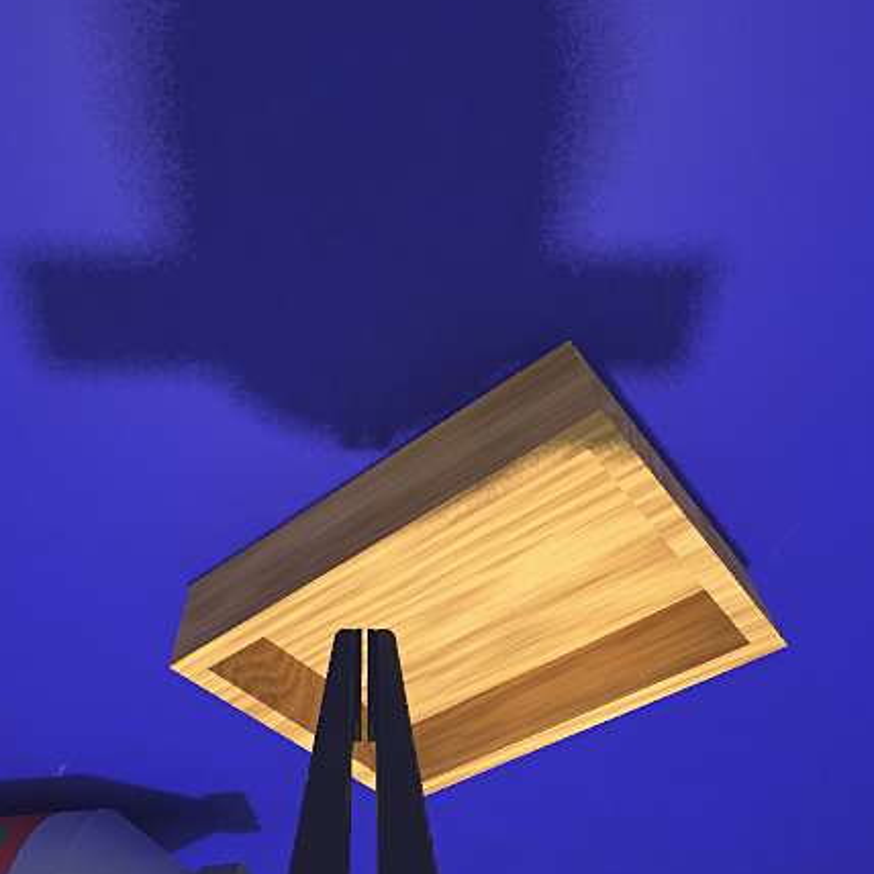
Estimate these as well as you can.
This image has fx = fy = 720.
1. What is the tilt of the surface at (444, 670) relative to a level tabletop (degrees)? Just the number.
0
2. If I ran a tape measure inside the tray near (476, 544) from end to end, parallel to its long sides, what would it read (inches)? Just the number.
4.1
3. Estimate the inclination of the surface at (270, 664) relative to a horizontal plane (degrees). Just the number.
90
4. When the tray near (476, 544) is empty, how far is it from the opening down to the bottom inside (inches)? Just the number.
0.7
